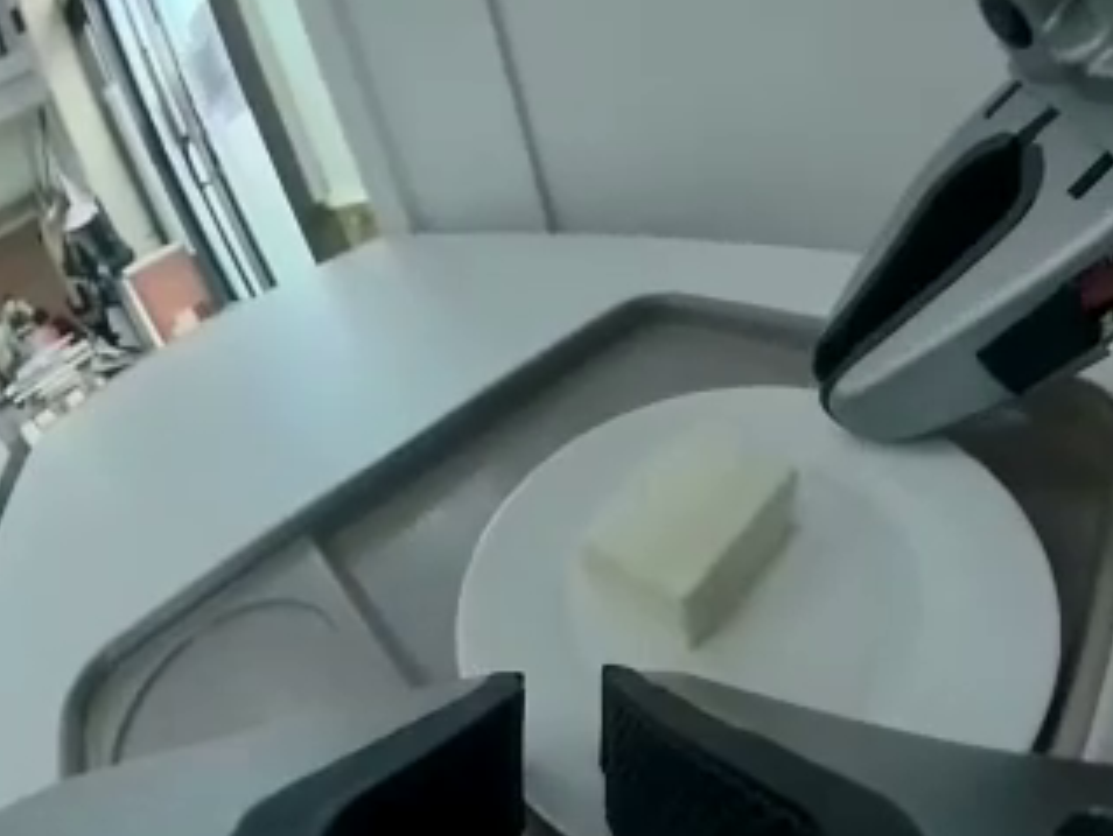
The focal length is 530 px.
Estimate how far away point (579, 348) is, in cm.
25.6
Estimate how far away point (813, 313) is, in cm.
27.2
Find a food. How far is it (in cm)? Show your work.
Pixel: (694, 526)
Edge pixels: (632, 481), (762, 576)
Apparent span = √((762 - 632)² + (576 - 481)²) = 161 px
Physical span ≈ 4.4 cm
Depth = focal length × physical span / apparent span = 530 × 4.4 / 161 = 14.5 cm
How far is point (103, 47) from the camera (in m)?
2.03
